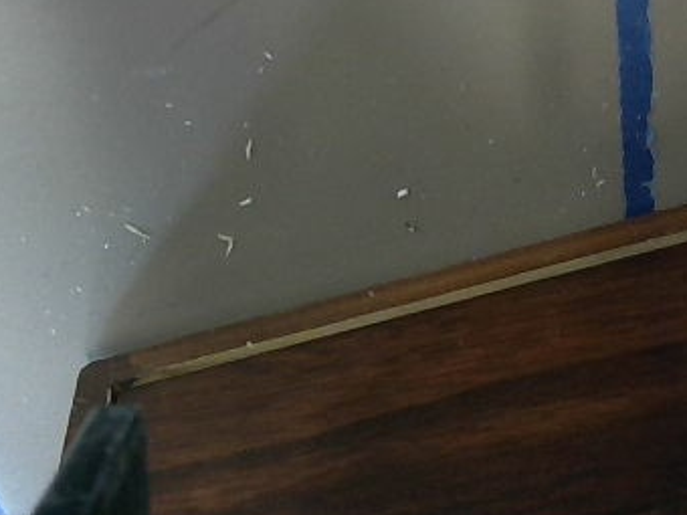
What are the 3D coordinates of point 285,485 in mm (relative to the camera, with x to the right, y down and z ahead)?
(-15, 59, 250)

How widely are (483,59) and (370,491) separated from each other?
118 mm

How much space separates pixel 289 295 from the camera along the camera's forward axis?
0.983 feet

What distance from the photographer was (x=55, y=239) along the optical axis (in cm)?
27.8

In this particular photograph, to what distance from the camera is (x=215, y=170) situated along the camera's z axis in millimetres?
269

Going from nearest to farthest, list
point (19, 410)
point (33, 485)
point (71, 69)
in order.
point (71, 69)
point (19, 410)
point (33, 485)

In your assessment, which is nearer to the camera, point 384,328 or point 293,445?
point 293,445

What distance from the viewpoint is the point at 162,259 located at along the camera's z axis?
0.29 metres

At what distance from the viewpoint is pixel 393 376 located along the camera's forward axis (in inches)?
10.64

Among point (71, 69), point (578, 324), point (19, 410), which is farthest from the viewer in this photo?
point (19, 410)

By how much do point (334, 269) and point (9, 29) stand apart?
4.64 inches

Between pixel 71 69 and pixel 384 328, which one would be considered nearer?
pixel 71 69

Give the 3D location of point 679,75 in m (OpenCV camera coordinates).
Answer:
(0.096, -0.052, 0.265)

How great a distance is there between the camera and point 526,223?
0.29 m

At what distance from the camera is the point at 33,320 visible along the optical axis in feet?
0.97

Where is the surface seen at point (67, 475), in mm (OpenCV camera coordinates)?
(-35, 28, 123)

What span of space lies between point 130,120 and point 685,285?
0.534ft

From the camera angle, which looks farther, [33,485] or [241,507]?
[33,485]

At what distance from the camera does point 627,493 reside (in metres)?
0.22

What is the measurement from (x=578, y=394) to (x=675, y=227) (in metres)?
0.07

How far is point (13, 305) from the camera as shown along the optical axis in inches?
11.49
